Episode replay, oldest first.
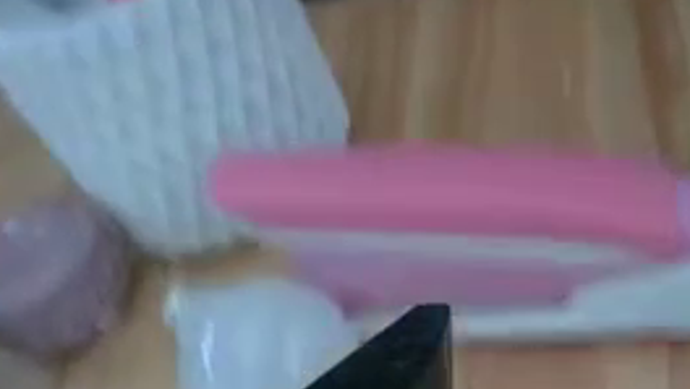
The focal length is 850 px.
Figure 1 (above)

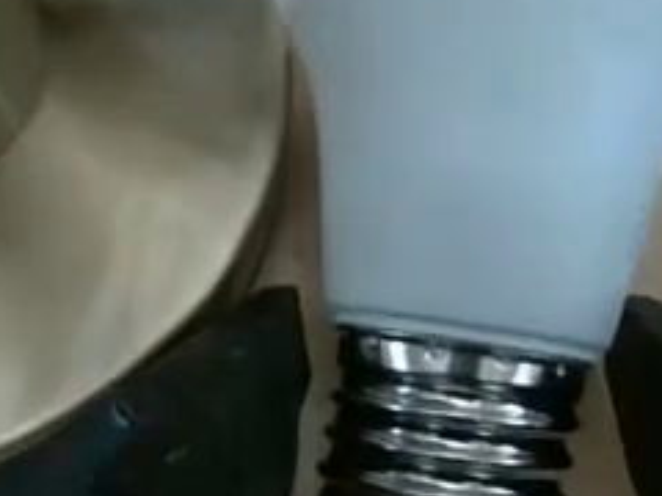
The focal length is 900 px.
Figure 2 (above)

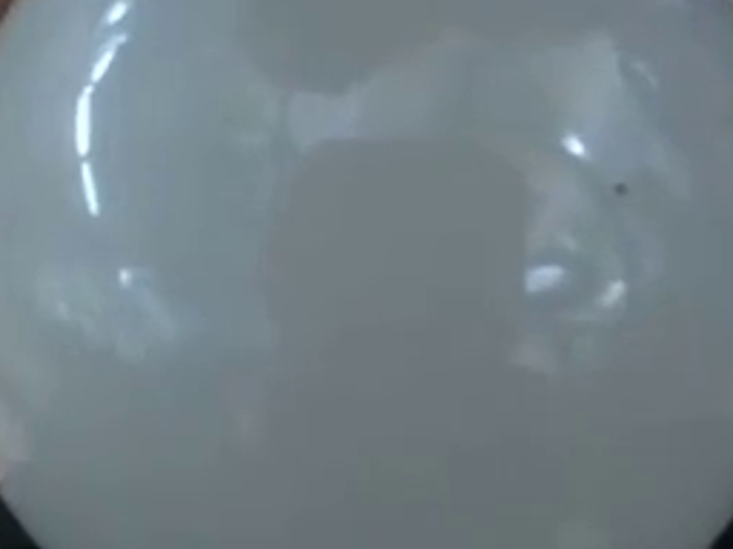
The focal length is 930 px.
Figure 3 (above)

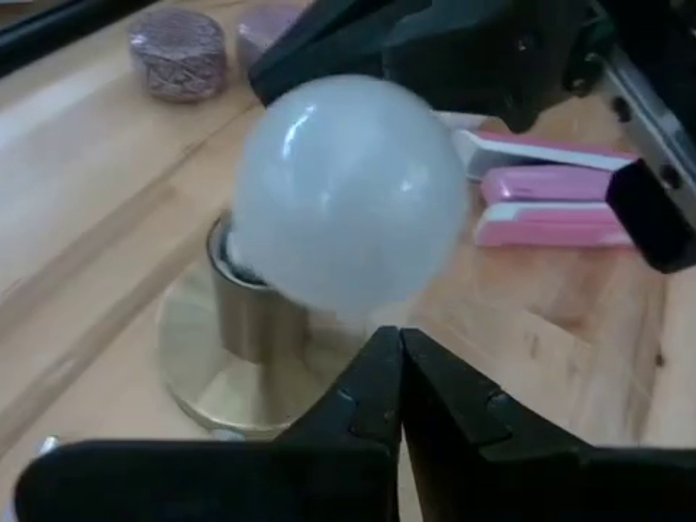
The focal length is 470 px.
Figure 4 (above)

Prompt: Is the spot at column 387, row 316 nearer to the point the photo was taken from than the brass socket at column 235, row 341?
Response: no

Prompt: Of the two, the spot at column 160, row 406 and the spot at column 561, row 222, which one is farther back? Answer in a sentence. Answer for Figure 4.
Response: From the camera's viewpoint, the farther of the spot at column 160, row 406 and the spot at column 561, row 222 is the spot at column 561, row 222.

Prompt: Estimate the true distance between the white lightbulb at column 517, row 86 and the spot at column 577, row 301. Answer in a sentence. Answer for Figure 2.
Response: The white lightbulb at column 517, row 86 and the spot at column 577, row 301 sit about 20 mm from each other.

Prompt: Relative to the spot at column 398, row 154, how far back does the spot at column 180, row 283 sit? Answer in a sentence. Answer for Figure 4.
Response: Seen from the camera, the spot at column 180, row 283 lies further off than the spot at column 398, row 154 by about 134 mm.

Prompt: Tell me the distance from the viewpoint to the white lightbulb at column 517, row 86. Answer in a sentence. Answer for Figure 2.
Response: Measured from the camera, the white lightbulb at column 517, row 86 is 77 mm away.

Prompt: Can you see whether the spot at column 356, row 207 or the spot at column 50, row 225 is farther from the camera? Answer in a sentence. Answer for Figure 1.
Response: Between the spot at column 356, row 207 and the spot at column 50, row 225, the object deeper in the scene is the spot at column 50, row 225.

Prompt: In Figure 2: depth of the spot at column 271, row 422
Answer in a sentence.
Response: From where the picture was taken, the spot at column 271, row 422 is about 90 mm away.

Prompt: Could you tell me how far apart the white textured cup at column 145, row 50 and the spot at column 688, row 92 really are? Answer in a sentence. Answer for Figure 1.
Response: The spot at column 688, row 92 lies at a distance from the white textured cup at column 145, row 50 of about 221 mm.

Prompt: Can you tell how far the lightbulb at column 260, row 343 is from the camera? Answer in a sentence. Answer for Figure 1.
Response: Along the camera's viewing axis, the lightbulb at column 260, row 343 is 276 mm out.

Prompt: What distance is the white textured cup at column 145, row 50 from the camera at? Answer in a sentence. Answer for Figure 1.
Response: Seen from the camera, the white textured cup at column 145, row 50 lies at a depth of 312 mm.

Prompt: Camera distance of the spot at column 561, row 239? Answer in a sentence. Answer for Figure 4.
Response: The camera sees the spot at column 561, row 239 at a depth of 283 mm.

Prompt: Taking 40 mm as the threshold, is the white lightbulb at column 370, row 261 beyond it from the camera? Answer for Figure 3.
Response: yes

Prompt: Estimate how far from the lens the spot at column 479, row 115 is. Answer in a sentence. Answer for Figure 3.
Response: Measured from the camera, the spot at column 479, row 115 is 61 mm away.

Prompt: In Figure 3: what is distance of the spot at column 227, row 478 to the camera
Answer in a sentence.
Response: The depth of the spot at column 227, row 478 is 62 mm.

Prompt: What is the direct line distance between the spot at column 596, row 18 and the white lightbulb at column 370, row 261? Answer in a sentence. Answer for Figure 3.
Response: Taking depth into account, the spot at column 596, row 18 and the white lightbulb at column 370, row 261 are 23 mm apart.

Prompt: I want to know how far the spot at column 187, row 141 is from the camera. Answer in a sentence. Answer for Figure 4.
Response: The camera sees the spot at column 187, row 141 at a depth of 299 mm.

